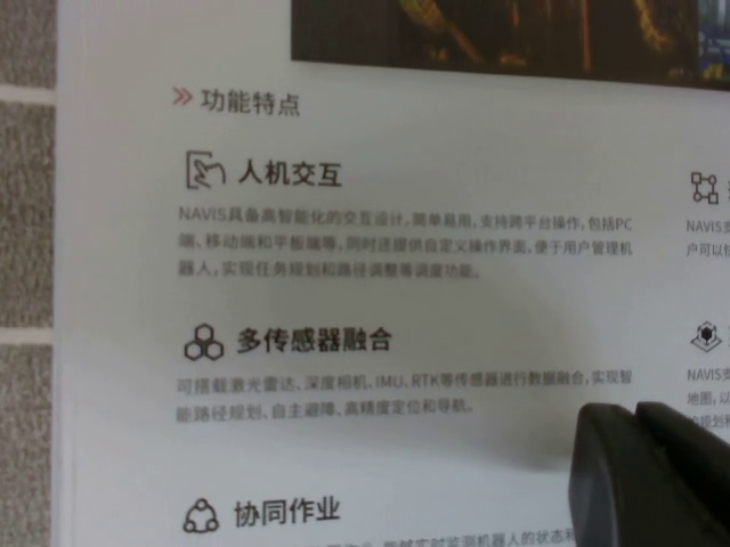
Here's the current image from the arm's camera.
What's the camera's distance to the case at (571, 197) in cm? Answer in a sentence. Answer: I can't tell, because I don't see any case.
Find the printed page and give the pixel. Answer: (342, 251)
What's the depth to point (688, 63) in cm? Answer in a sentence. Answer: Point (688, 63) sits about 14.7 centimeters away.
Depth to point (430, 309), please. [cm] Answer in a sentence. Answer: I'd estimate 12.9 centimeters.
